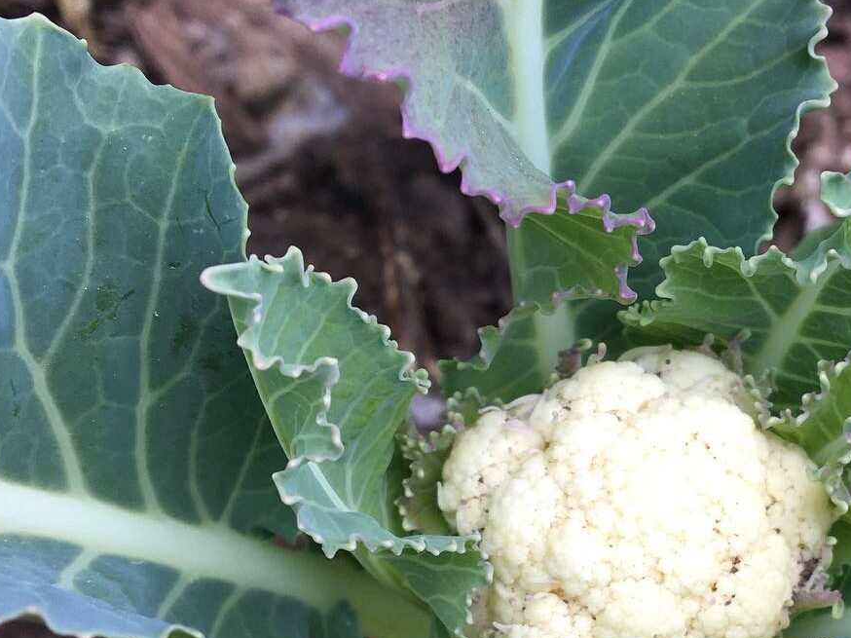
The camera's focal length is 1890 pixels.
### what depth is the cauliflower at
44.1 centimetres.

